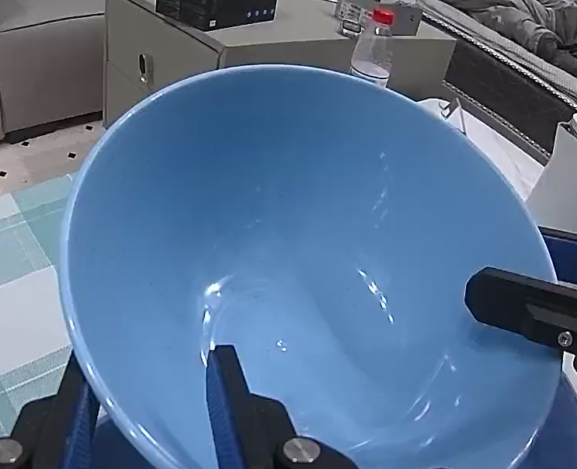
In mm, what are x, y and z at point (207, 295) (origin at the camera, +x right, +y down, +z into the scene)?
(-32, 24, 186)

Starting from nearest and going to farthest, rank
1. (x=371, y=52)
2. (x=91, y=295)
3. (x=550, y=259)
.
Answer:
1. (x=91, y=295)
2. (x=550, y=259)
3. (x=371, y=52)

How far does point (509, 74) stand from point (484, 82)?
102 millimetres

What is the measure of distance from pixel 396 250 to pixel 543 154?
54.71 inches

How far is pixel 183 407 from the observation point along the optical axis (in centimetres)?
14.7

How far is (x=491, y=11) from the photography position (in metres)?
1.498

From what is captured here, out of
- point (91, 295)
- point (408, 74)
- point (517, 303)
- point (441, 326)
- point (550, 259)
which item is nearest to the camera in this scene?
point (91, 295)

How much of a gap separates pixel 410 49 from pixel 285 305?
35.35 inches

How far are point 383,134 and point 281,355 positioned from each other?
10.0cm

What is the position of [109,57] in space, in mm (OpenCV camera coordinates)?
(-369, -388, 921)

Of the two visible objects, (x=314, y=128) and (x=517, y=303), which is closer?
(x=517, y=303)

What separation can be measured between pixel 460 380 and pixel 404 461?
0.038 meters

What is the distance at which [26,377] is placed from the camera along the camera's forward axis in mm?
267

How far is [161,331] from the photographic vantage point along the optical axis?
0.155 metres

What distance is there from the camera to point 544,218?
0.625 m

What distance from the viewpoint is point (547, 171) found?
2.042 ft

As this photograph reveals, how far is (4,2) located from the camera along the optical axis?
1.012 metres

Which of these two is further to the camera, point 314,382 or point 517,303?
point 314,382

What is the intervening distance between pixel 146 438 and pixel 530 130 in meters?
1.549

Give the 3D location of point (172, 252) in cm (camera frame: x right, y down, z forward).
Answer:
(-4.3, 0.7, 17.1)

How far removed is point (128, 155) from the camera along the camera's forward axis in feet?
0.478

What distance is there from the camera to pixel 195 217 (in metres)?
0.181

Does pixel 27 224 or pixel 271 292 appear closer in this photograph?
pixel 271 292
